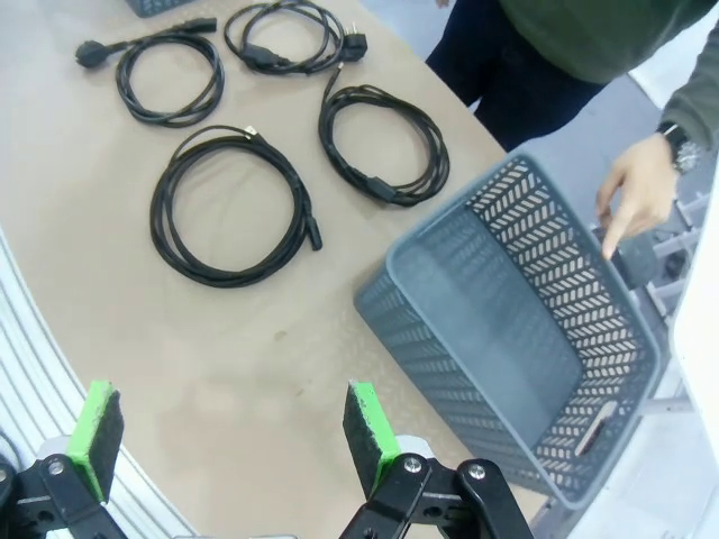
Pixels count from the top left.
The coil located at [312, 235]: more than 200 mm from the lens or not?
=> Yes
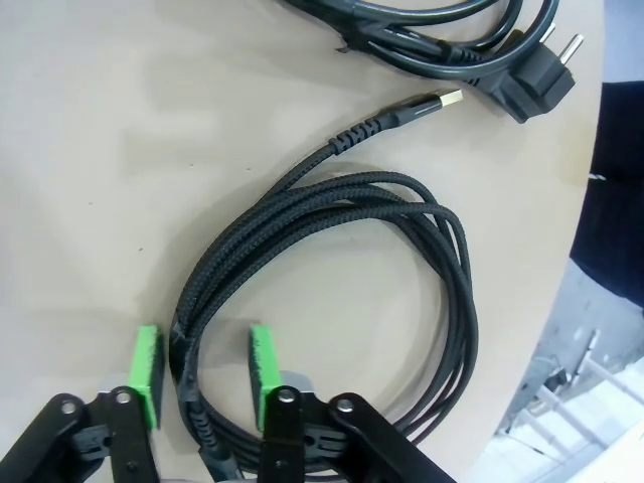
Point [345, 108]: more than 280 mm from the lens or not?
=> No
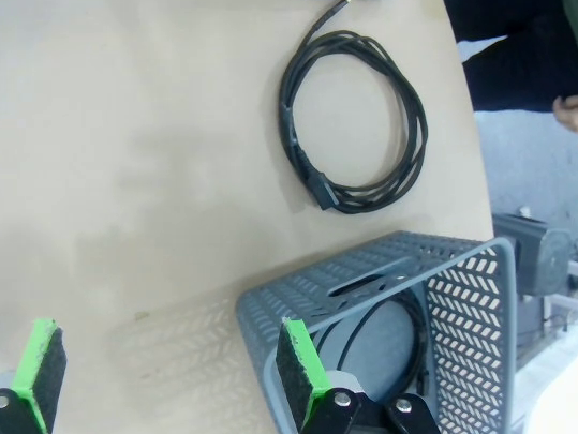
Point [145, 28]: more than 460 mm from the lens or not?
=> No
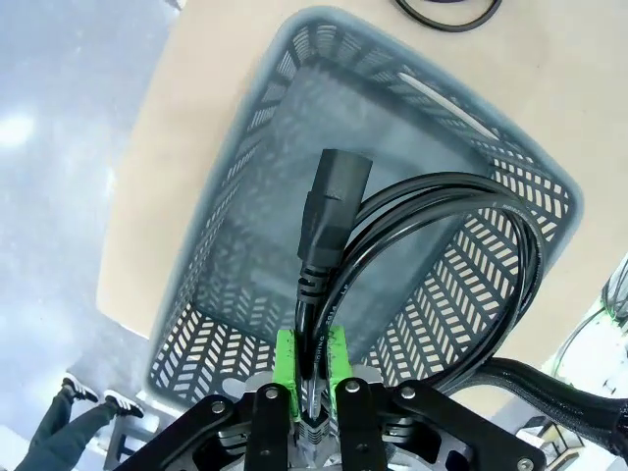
Point [269, 280]: more than 160 mm from the lens or not?
=> Yes
